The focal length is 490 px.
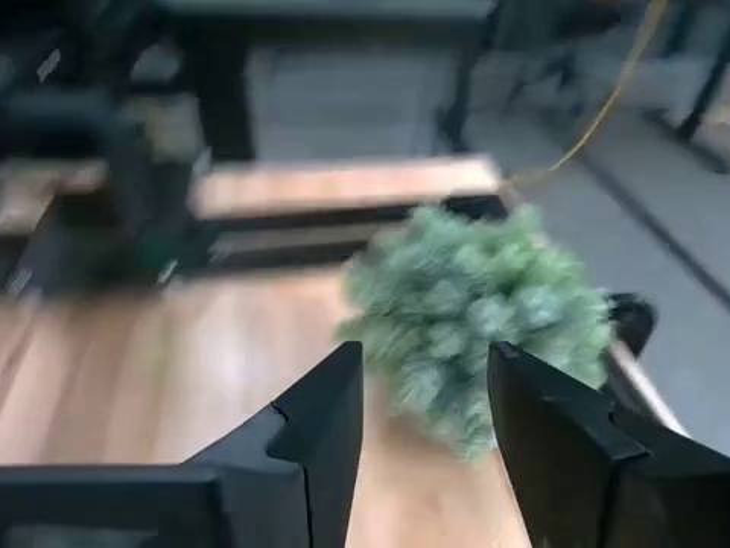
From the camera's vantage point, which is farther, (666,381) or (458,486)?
(666,381)

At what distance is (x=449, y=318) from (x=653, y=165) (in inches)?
104.03

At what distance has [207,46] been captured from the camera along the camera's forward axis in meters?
0.62

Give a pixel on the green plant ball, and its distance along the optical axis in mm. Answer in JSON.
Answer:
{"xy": [476, 321], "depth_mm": 231}

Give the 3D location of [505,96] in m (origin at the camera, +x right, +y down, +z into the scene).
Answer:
(0.860, -1.082, 2.999)

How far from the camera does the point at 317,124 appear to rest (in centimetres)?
226.4

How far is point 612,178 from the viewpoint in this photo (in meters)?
2.28

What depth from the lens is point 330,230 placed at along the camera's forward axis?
47.9 centimetres

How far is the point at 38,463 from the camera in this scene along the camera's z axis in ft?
0.99

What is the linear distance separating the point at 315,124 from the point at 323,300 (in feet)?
6.50

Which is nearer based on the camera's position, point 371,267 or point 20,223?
point 371,267

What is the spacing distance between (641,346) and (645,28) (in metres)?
3.43

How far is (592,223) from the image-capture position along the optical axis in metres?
1.98

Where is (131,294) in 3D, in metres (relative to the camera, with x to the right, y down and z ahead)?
(-0.191, 0.017, 0.415)

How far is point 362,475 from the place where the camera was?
305mm

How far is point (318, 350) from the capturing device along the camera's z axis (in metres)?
0.38

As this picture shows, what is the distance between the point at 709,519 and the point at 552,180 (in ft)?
7.82

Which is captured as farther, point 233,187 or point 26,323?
point 233,187
